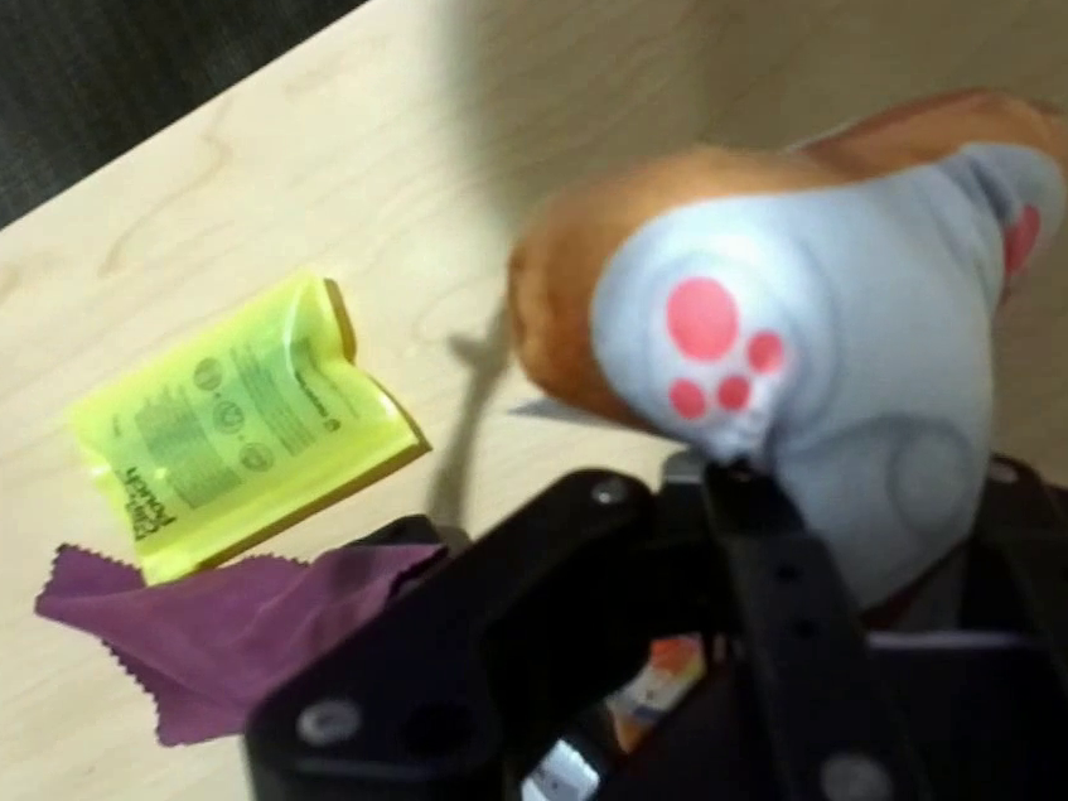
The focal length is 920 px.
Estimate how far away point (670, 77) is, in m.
0.26
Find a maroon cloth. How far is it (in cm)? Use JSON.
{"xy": [225, 650], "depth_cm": 23.5}
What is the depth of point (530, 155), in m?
0.27
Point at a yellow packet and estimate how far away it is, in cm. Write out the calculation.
Pixel: (251, 424)
Edges: (189, 338), (294, 523)
Size in pixels = √((294 - 189)² + (523 - 338)²) = 213 px
True size ≈ 6.3 cm
Distance from the camera = focal length × true size / size in pixels = 920 × 6.3 / 213 = 27.2 cm
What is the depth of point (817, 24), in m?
0.25
